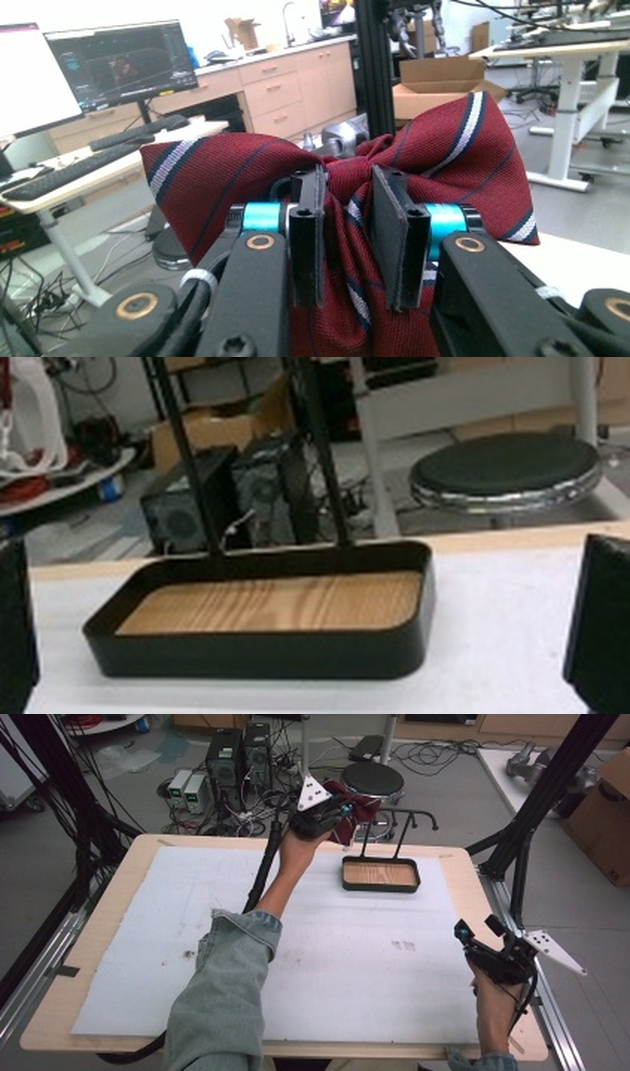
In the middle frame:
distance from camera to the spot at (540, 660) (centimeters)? Roughly 33 cm
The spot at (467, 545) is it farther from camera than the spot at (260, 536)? Nope
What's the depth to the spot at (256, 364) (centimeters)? Roughly 314 cm
